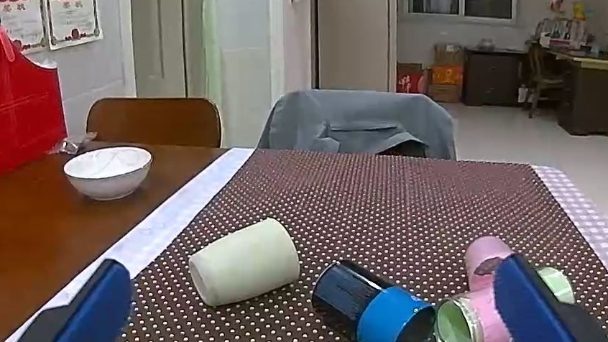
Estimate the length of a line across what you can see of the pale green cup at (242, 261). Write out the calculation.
Actual size ≈ 7.5 cm
Opposite edges: (231, 233), (257, 297)
Size in pixels = √((257 - 231)² + (297 - 233)²) = 69 px
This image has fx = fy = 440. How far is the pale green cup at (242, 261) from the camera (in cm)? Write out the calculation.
Distance from the camera = focal length · actual size / size in pixels = 440 · 7.5 / 69 = 47.8 cm
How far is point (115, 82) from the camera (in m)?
1.585
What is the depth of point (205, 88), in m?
2.569
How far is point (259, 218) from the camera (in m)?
0.659
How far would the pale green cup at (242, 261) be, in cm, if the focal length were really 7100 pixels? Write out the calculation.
Distance from the camera = focal length · actual size / size in pixels = 7100 · 7.5 / 69 = 771.7 cm
